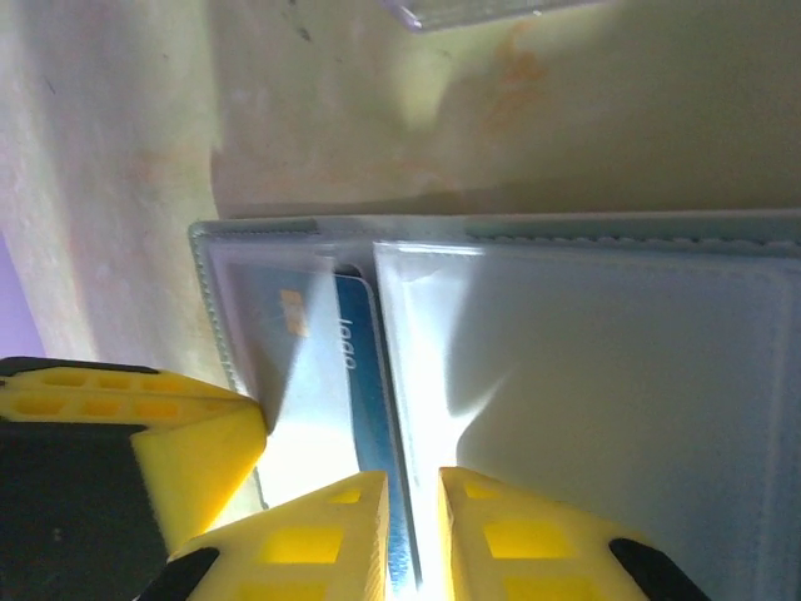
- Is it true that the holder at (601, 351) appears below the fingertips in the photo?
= no
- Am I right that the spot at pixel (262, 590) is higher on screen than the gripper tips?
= no
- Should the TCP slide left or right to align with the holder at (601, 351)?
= right
